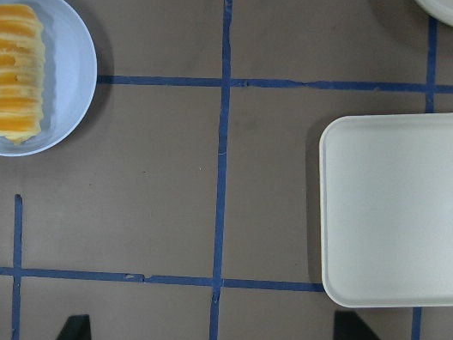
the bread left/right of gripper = left
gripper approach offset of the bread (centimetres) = 29.7
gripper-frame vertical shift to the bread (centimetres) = up 15.9
